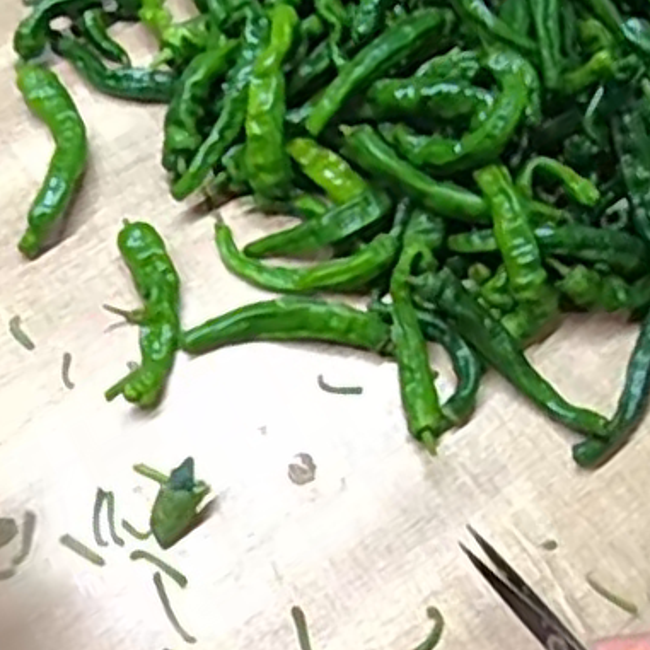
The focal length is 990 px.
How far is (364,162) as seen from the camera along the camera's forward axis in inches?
24.17

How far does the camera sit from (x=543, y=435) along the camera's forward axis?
592 millimetres

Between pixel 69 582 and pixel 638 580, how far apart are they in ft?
1.032

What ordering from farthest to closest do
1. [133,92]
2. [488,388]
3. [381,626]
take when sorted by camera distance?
1. [133,92]
2. [488,388]
3. [381,626]

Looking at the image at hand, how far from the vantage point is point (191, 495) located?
1.887 ft

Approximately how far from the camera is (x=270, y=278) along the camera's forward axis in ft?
2.054

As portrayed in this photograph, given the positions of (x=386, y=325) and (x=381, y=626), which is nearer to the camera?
(x=381, y=626)

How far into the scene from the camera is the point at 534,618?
1.605 ft

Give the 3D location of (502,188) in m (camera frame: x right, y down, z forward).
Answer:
(0.104, -0.080, 0.579)

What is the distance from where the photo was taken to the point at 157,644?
54.3cm

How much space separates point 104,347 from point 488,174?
258 mm

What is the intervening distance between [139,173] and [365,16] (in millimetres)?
187

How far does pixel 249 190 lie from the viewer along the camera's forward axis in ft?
2.138

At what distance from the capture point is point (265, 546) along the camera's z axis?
1.849ft

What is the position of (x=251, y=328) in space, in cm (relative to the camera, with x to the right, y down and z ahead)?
(-4.5, 0.2, 61.4)

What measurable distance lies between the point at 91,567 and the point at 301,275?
8.26 inches

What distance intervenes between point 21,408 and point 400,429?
22.7 cm

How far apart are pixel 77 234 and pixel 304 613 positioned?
0.286 meters

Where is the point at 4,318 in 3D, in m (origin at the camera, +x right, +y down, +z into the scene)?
(-0.202, -0.005, 0.628)

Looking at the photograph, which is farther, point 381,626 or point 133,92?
point 133,92

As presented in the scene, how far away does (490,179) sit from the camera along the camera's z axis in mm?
585

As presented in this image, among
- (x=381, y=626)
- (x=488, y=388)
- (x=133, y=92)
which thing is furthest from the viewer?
(x=133, y=92)

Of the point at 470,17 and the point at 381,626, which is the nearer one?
the point at 381,626
